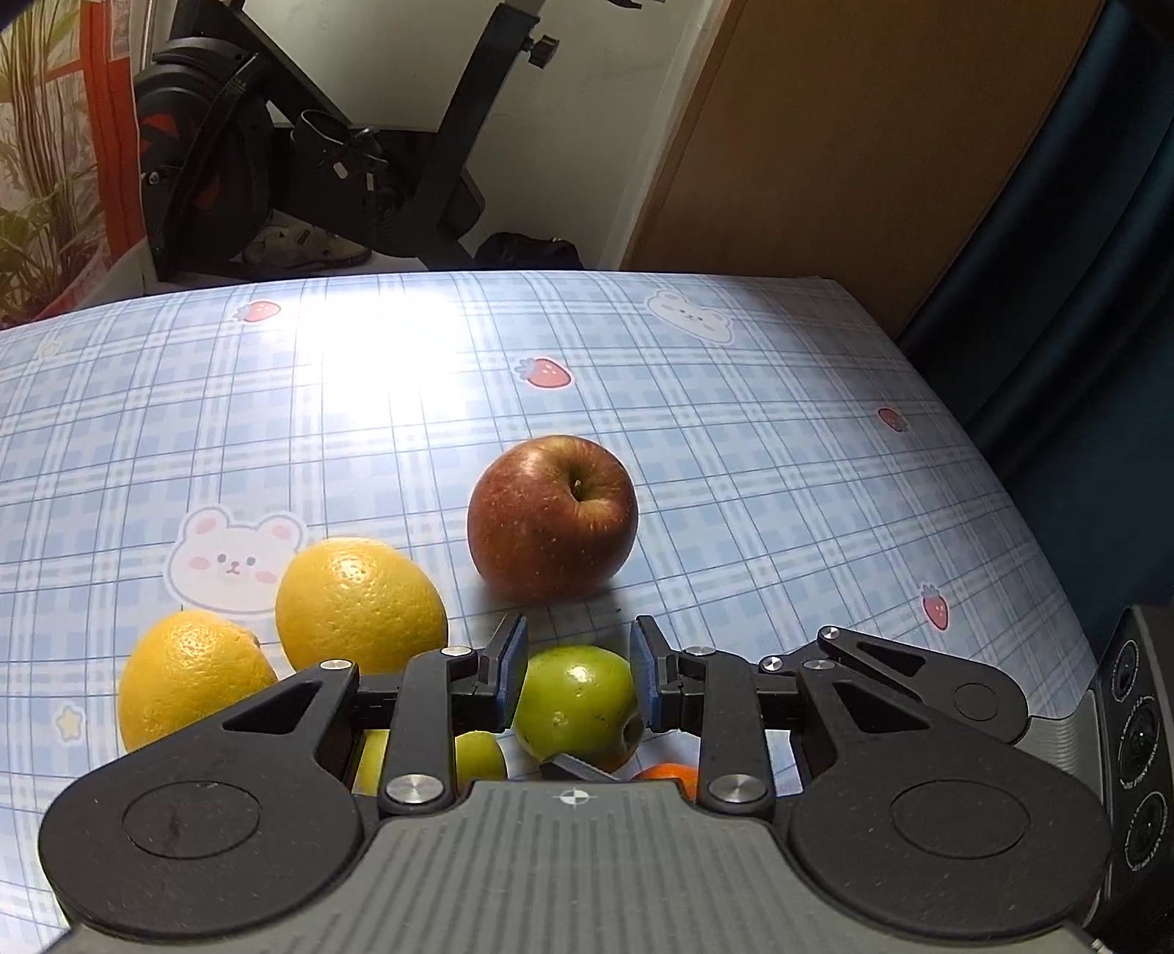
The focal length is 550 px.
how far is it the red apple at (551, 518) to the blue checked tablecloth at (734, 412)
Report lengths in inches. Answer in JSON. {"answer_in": 7.2}
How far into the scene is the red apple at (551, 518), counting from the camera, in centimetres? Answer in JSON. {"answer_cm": 17.8}
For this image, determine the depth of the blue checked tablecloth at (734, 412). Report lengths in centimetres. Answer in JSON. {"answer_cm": 32.1}
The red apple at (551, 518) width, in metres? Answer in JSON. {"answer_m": 0.062}
